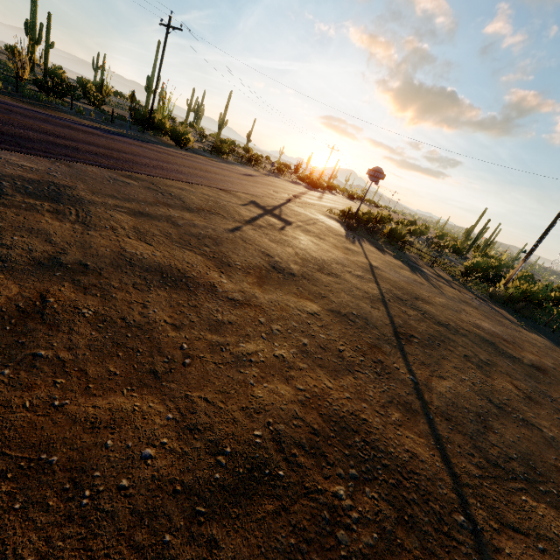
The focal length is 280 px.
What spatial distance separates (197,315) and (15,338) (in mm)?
2157

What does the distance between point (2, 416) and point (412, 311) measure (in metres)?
9.54

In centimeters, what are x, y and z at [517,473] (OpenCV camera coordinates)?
(368, 300, 434)

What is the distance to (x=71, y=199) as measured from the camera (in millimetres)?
6027

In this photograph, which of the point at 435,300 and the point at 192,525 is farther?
the point at 435,300

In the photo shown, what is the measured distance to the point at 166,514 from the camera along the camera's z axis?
2.21 m

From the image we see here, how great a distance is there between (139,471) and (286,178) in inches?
1708

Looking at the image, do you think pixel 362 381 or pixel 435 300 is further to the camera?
pixel 435 300

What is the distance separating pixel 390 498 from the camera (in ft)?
10.3

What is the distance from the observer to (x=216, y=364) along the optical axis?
12.5ft

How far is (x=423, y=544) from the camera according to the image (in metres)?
2.85

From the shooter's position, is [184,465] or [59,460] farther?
[184,465]

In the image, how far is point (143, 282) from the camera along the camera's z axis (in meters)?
4.65

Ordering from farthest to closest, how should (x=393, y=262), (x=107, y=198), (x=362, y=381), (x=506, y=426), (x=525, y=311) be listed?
(x=525, y=311) > (x=393, y=262) > (x=107, y=198) > (x=506, y=426) > (x=362, y=381)

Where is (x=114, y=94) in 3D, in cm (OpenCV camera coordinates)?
(-4156, -4661, 7019)

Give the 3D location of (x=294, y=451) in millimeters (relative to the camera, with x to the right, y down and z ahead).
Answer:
(162, 1922, 3146)

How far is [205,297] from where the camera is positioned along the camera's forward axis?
508cm

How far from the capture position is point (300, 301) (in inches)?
260

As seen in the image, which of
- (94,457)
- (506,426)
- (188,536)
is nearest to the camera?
(188,536)

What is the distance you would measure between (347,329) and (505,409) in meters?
3.66

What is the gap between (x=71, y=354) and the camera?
9.86 ft

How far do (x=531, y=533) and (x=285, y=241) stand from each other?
8623 mm

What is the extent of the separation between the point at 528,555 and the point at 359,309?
497 centimetres
